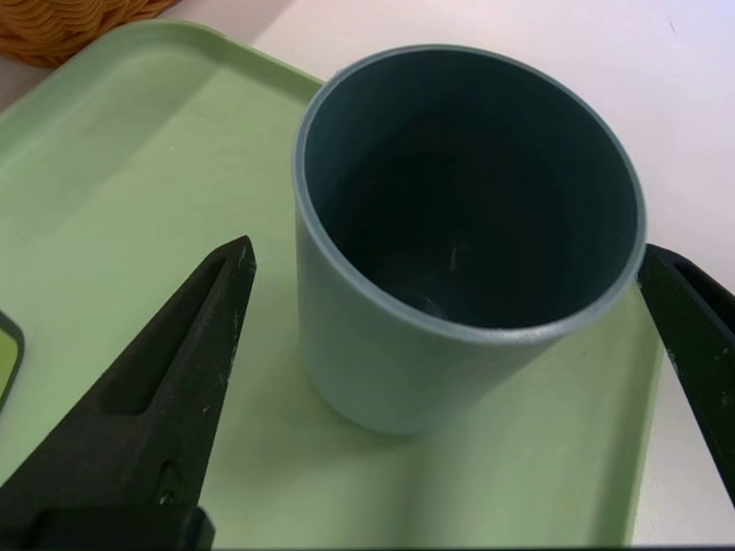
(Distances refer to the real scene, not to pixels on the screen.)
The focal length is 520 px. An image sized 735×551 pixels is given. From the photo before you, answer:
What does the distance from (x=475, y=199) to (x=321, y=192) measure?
0.163 ft

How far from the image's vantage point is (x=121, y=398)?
0.079 m

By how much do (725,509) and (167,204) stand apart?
0.795 ft

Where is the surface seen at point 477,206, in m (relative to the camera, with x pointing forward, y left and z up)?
(0.151, -0.033, 0.021)

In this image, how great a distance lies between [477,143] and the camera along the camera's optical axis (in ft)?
0.440

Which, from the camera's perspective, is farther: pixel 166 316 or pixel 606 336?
pixel 606 336

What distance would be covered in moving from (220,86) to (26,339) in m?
0.134

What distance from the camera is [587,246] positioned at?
116 millimetres

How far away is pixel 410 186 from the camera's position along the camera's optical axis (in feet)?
0.501

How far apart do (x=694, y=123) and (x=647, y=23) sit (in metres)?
0.088

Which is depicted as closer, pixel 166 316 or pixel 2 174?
pixel 166 316

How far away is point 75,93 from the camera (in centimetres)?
22.8

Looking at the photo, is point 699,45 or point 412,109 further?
point 699,45

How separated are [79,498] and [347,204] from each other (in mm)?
99

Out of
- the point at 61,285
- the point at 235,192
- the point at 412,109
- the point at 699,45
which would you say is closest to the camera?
the point at 412,109

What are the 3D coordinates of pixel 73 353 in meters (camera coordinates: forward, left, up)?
(0.179, 0.098, -0.026)

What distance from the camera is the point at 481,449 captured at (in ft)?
0.586

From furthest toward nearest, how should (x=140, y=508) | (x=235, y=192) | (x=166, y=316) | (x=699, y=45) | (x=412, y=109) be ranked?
(x=699, y=45) → (x=235, y=192) → (x=412, y=109) → (x=166, y=316) → (x=140, y=508)

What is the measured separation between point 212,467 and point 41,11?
17.9 centimetres

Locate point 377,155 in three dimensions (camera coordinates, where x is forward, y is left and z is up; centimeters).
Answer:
(13.7, -0.3, 3.2)

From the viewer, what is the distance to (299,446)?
0.173 m

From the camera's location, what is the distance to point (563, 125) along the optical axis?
11.6 cm

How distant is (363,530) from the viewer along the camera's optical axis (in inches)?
6.40
